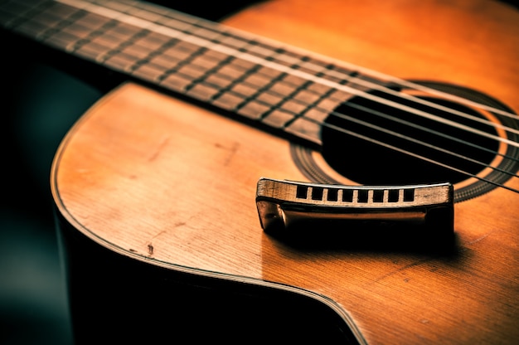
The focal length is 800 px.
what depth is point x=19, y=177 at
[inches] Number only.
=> 21.6
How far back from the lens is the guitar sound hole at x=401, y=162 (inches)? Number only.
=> 17.6
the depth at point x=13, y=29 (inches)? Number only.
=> 19.3
